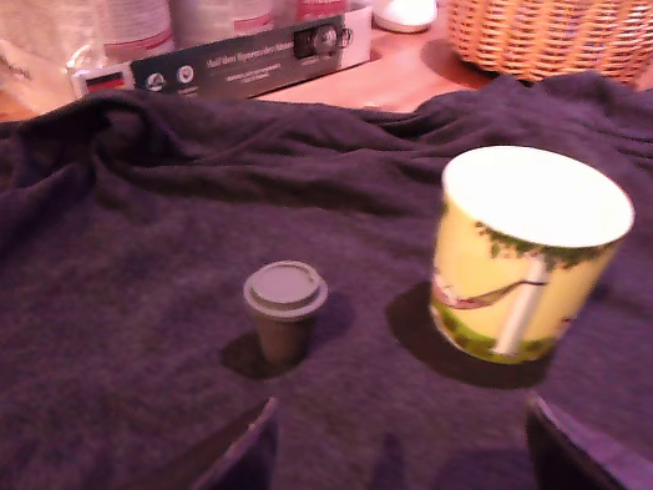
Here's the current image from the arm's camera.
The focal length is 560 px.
Input: If this photo were mirrored left to right, would the yellow-green mug end up on the right half?
Output: No.
Input: A person stands across from the camera looking straight at it. To that person, is the yellow-green mug on the left or right side of the small grey rimmed capsule at (287, 291)?
Output: Left.
Input: With x increasing rightward, is the step dx from the image centre to the cloth at (131, 208) positive?
Output: No.
Input: With only a small cloth at hand, which would be easier to cover completely, the yellow-green mug or the small grey rimmed capsule at (287, 291)?
Output: The small grey rimmed capsule.
